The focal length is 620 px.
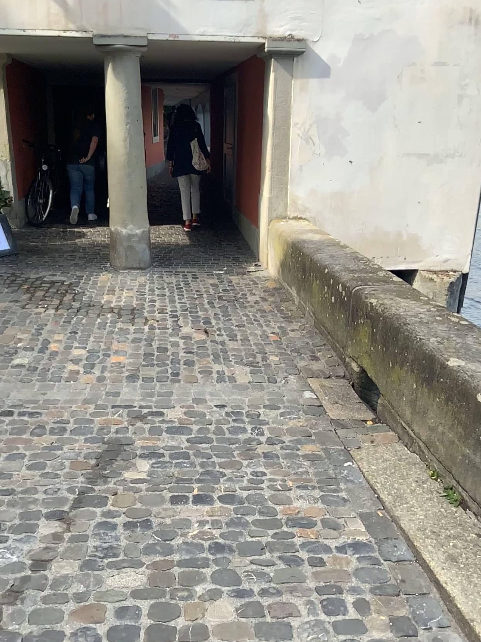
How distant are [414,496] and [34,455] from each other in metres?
1.79

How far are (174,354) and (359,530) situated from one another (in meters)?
2.10

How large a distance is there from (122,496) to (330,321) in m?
2.39

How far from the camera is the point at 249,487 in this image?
2.84m

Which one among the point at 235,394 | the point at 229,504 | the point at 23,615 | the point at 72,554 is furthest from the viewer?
the point at 235,394

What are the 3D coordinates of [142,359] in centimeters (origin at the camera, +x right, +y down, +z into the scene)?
(-66, 26, 418)

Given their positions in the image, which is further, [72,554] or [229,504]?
[229,504]

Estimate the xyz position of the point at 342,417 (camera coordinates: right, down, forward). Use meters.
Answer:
(0.59, 0.56, 3.58)

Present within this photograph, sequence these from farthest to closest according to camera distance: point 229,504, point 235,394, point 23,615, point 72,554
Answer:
point 235,394 → point 229,504 → point 72,554 → point 23,615

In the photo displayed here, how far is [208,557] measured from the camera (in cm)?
234

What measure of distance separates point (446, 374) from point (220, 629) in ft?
4.78

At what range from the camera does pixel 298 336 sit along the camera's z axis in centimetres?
489

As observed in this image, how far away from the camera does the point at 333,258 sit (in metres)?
4.58

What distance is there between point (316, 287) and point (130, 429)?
2133 mm

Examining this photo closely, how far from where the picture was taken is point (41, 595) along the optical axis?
6.87 feet

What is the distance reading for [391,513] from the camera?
104 inches

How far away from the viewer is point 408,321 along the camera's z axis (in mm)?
3305

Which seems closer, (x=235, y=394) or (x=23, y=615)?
(x=23, y=615)

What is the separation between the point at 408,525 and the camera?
2550mm

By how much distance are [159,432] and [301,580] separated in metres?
1.26

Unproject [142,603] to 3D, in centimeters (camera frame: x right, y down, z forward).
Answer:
(-33, 96, 208)

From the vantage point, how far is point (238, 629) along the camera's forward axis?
2.00 meters

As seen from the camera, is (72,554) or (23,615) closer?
(23,615)
